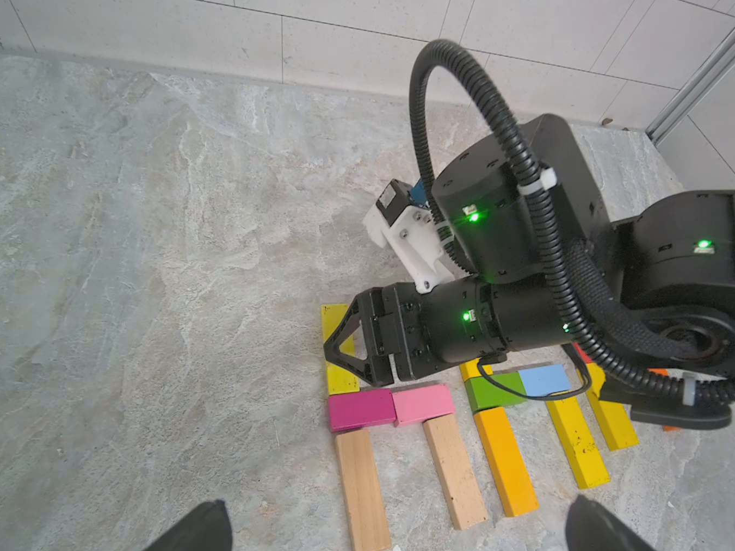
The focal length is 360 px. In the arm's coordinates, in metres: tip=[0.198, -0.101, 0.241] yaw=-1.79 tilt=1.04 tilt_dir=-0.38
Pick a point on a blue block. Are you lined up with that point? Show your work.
Blue block: at (543, 379)
Where the gripper would land if lowered vertically: (322, 533)
Error right in the picture ≈ 0.223 m
Error up in the picture ≈ 0.136 m
Picture right, in the arm's axes = (cos(yaw), sin(yaw)) = (cos(-1.79), sin(-1.79)) = (-0.217, -0.976)
Picture up, in the arm's axes = (-sin(yaw), cos(yaw)) = (0.976, -0.217)
Move = error right × picture right + error up × picture up = 0.223 × (-0.217, -0.976) + 0.136 × (0.976, -0.217) = (0.084, -0.247) m
Goal = tip + move = (0.198, -0.101) + (0.084, -0.247) = (0.282, -0.348) m
Distance to move = √(0.084² + (-0.247)²) = 0.261 m
Lined up (within 0.02 m)? 0.261 ≥ 0.02, so no
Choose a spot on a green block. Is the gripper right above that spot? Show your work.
Green block: at (486, 395)
Where the gripper would land if lowered vertically: (322, 533)
Error right in the picture ≈ 0.151 m
Error up in the picture ≈ 0.114 m
Picture right, in the arm's axes = (cos(yaw), sin(yaw)) = (cos(-1.79), sin(-1.79)) = (-0.217, -0.976)
Picture up, in the arm's axes = (-sin(yaw), cos(yaw)) = (0.976, -0.217)
Move = error right × picture right + error up × picture up = 0.151 × (-0.217, -0.976) + 0.114 × (0.976, -0.217) = (0.078, -0.172) m
Goal = tip + move = (0.198, -0.101) + (0.078, -0.172) = (0.276, -0.273) m
Distance to move = √(0.078² + (-0.172)²) = 0.189 m
Lined up (within 0.02 m)? 0.189 ≥ 0.02, so no
